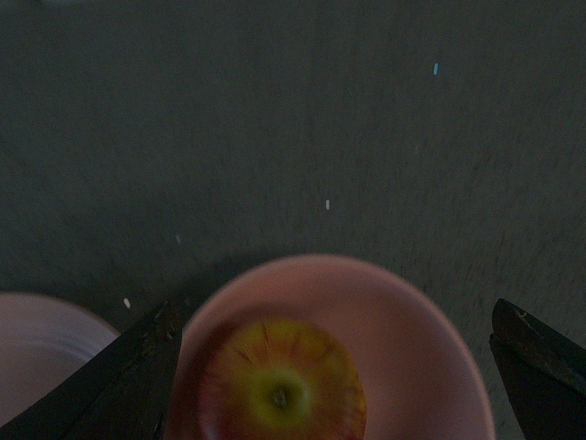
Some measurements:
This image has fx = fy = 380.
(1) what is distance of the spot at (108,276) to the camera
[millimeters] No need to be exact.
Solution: 228 millimetres.
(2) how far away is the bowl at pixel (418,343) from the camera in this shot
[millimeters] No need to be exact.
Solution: 170 millimetres.
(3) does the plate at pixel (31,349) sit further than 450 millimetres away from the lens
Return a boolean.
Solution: False
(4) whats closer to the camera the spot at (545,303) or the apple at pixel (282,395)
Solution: The apple at pixel (282,395).
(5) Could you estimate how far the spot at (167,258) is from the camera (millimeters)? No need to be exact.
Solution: 236 millimetres.
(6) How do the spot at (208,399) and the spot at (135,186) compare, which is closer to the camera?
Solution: The spot at (208,399).
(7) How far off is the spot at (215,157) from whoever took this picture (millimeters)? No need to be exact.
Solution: 282 millimetres.
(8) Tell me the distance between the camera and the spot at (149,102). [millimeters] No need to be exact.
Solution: 314 millimetres.
